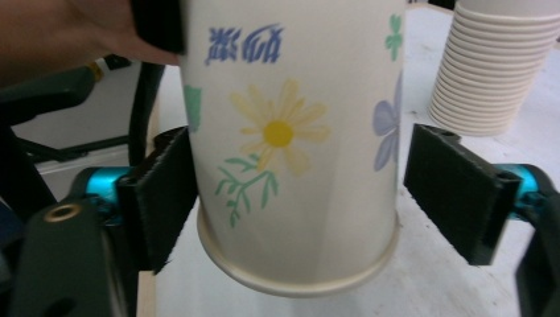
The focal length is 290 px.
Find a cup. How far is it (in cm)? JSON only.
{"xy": [292, 85], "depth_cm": 6.9}
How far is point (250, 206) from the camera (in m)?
0.083
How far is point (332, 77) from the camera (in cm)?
6.8
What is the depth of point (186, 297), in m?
0.174
